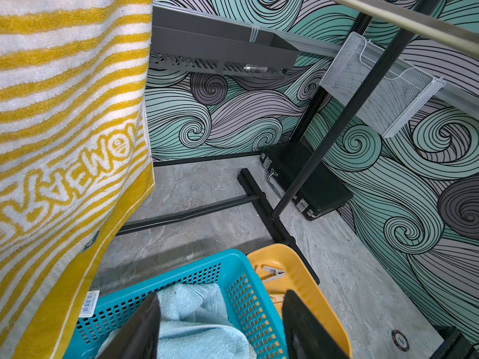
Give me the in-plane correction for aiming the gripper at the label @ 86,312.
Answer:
7.8 in left, 7.9 in down
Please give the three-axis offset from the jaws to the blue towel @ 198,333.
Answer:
1.5 in left, 10.2 in down, 4.9 in forward
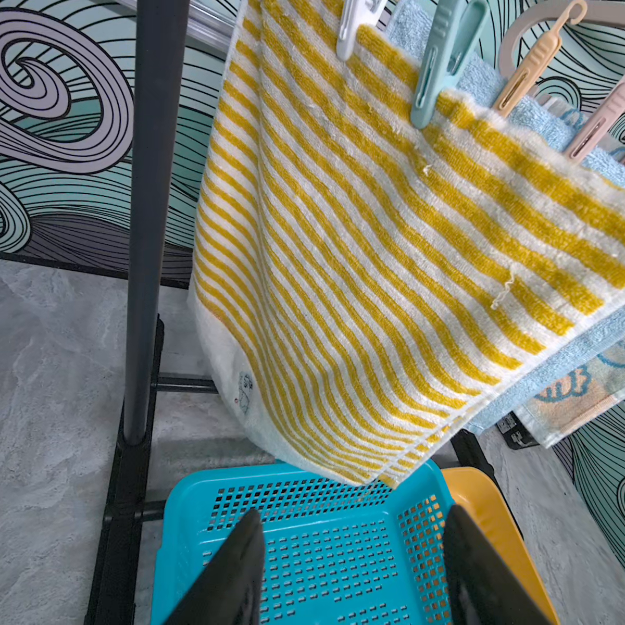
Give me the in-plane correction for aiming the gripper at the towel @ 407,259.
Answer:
1.3 in right, 0.9 in up
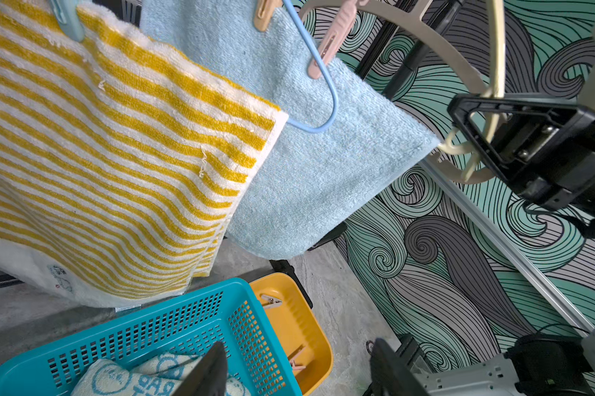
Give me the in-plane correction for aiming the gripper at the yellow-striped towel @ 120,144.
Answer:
5.5 in left, 2.0 in up
